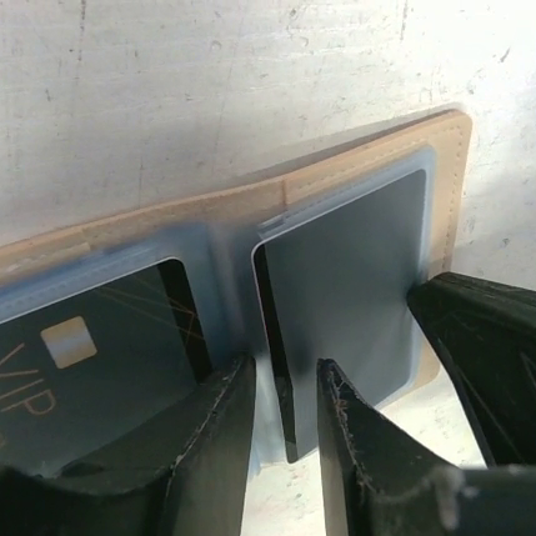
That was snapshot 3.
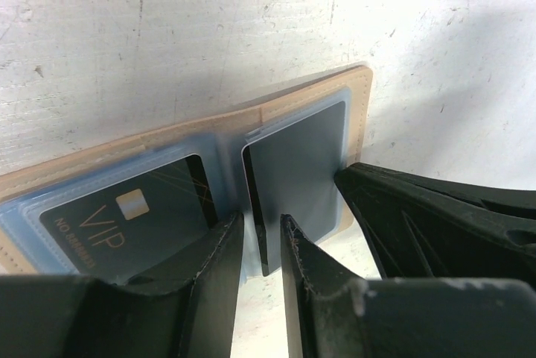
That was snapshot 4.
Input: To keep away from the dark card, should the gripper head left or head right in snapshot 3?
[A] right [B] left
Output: A
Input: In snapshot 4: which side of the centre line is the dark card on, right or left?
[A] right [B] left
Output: B
